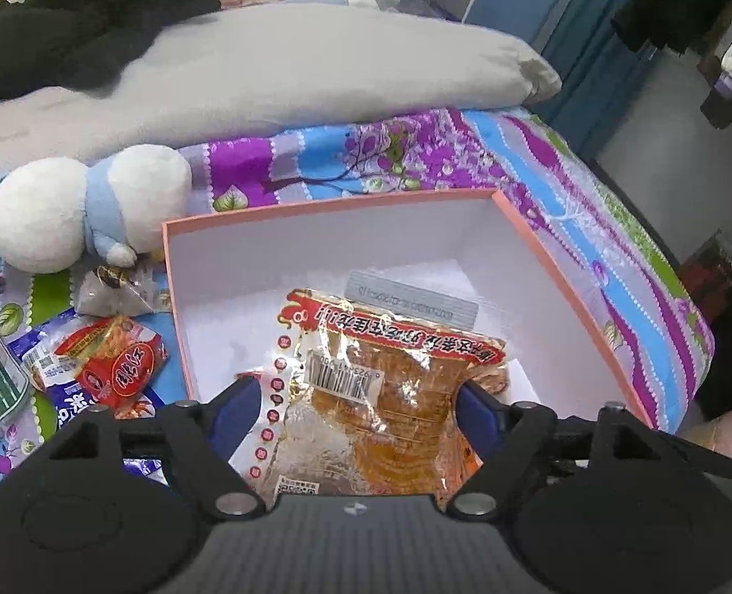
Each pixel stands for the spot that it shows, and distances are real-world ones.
[request] Estimate the distance that separates the spot at pixel (159, 277) and the spot at pixel (589, 328). Roughly is fine.
[reply] approximately 16 in
[request] How far into the scene is the spot at pixel (575, 93), counting from the camera? Roughly is fine.
[reply] approximately 74 in
[request] Estimate the distance from the camera to the spot at pixel (589, 328). Roughly is fine.
[reply] approximately 13 in
[request] What is the Euclidean distance between the spot at pixel (206, 246) and the spot at pixel (575, 93)? Roughly is fine.
[reply] approximately 92 in
[request] The spot at pixel (159, 277): more than 11 in from the lens or not? Return a boolean.
[reply] true
[request] Could you estimate how far the spot at pixel (287, 368) is from the camera? Roughly is fine.
[reply] approximately 6 in
[request] Taking depth into account, what's the distance between the spot at pixel (477, 194) and the spot at pixel (596, 160)? Roughly is fine.
[reply] approximately 88 in
